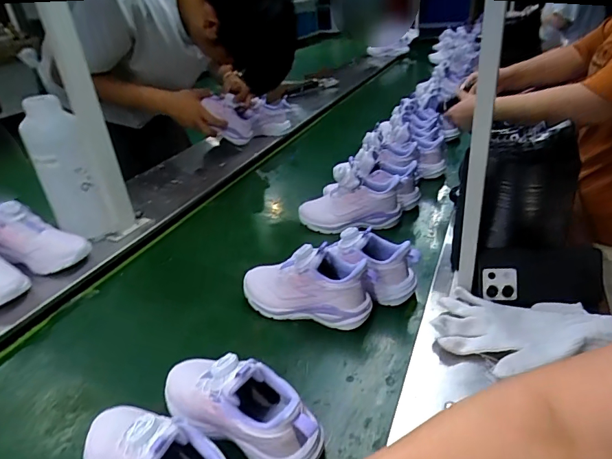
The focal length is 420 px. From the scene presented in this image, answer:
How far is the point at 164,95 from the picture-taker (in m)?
1.11

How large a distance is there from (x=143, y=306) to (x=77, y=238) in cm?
19.2

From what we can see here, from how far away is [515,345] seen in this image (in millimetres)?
479

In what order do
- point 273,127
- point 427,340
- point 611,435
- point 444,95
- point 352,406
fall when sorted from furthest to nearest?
point 273,127, point 444,95, point 427,340, point 352,406, point 611,435

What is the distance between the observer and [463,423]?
0.30 m

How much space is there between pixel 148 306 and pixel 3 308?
218 millimetres

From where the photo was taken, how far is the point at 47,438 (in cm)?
50.9

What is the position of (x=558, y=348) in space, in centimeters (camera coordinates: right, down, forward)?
(28.5, 13.4, 45.7)

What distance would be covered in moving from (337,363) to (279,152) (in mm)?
927

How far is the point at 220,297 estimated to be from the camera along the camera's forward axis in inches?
27.02

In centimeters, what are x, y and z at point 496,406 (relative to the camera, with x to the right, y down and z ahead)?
(14.2, 13.1, 30.3)

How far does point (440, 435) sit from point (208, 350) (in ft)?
1.26

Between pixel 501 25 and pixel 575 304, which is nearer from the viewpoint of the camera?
pixel 501 25

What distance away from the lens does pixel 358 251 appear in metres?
0.62

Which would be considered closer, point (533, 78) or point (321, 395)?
point (321, 395)

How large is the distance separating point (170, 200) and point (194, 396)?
2.044 feet

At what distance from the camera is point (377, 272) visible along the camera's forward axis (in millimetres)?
609

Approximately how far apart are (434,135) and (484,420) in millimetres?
877

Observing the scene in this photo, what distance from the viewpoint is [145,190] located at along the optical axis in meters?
1.06

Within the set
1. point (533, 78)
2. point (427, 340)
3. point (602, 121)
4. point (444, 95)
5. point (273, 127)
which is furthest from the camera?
point (273, 127)

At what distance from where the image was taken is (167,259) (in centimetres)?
79.0

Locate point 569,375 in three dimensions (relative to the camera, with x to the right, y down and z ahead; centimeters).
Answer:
(19.3, 10.7, 29.8)

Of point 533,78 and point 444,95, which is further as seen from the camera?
point 444,95
